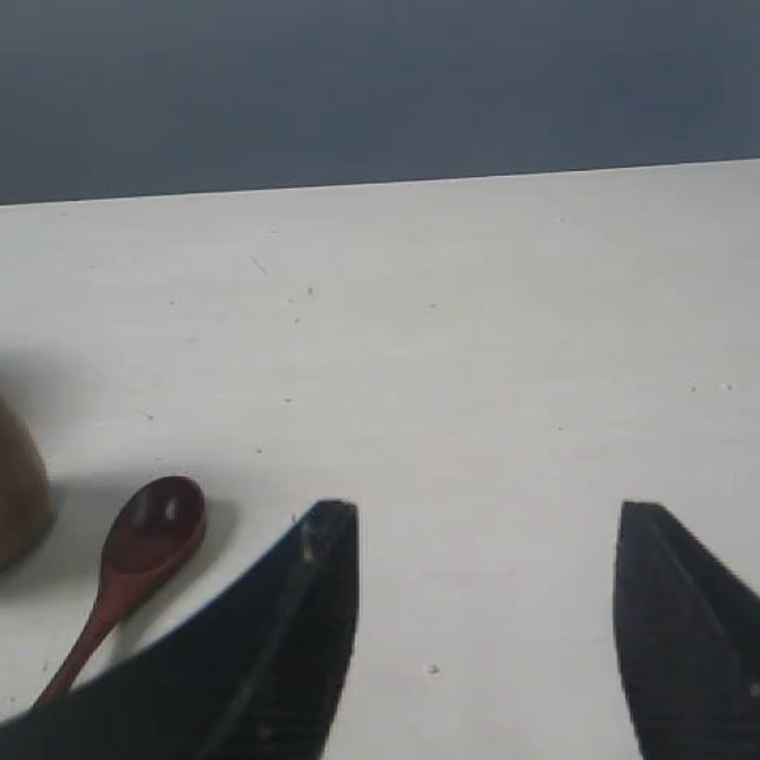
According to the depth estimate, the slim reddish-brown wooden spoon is 33 cm from the camera.
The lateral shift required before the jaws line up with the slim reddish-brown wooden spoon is 14 cm left.
